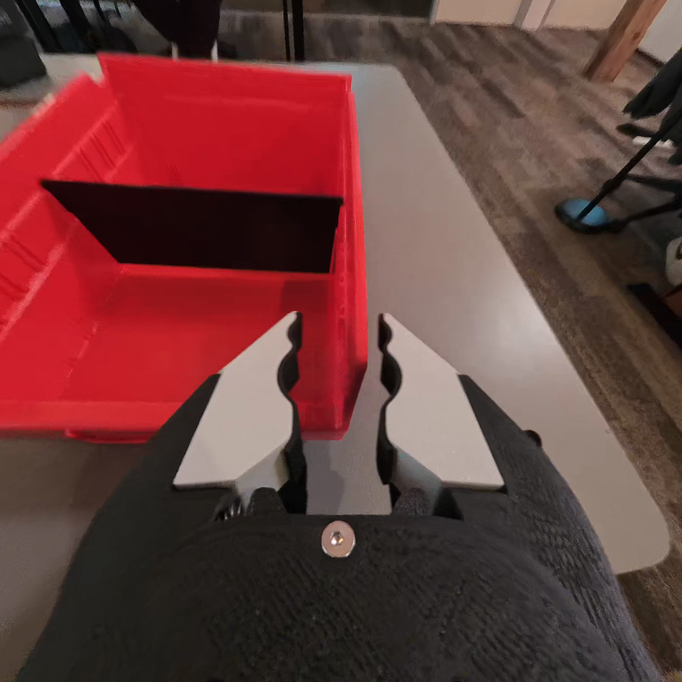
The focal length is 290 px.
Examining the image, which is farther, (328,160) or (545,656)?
(328,160)

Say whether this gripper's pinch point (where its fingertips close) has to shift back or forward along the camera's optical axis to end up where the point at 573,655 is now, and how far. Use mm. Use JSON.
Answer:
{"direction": "back", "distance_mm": 115}

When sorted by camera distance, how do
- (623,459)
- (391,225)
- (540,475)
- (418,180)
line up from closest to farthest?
1. (540,475)
2. (623,459)
3. (391,225)
4. (418,180)

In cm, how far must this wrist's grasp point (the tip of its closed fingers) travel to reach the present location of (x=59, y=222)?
20.7

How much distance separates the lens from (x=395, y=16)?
288.9 cm

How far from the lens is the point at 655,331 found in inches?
43.99

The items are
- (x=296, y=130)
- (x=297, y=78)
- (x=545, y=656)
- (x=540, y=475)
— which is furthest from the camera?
(x=296, y=130)

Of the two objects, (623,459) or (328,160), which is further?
(328,160)

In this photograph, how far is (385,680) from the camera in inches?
1.44

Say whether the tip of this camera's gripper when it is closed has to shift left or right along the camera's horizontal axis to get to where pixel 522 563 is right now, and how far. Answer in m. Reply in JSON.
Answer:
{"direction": "right", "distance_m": 0.030}

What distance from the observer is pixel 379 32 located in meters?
2.640

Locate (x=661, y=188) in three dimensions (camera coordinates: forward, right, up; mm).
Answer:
(1401, 1571, 747)

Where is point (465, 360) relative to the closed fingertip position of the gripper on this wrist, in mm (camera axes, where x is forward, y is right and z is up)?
(81, 102, -29)

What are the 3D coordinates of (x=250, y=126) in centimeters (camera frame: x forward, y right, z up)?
(26.8, -8.5, 20.1)

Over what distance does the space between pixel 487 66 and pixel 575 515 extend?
3.500 meters

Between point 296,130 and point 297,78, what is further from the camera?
point 296,130

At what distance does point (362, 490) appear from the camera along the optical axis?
0.183m

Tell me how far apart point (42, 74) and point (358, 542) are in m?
0.727

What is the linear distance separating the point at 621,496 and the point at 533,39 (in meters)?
4.406

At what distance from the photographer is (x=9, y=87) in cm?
40.4

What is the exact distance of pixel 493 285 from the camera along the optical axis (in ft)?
0.909

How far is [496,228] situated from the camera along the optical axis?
136.9 cm

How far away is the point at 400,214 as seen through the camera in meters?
0.322

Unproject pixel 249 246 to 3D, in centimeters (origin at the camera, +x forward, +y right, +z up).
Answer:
(23.0, -7.4, 7.6)

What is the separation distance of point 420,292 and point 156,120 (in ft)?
0.948

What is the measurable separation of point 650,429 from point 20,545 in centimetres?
140.8

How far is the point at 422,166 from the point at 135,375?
397 mm
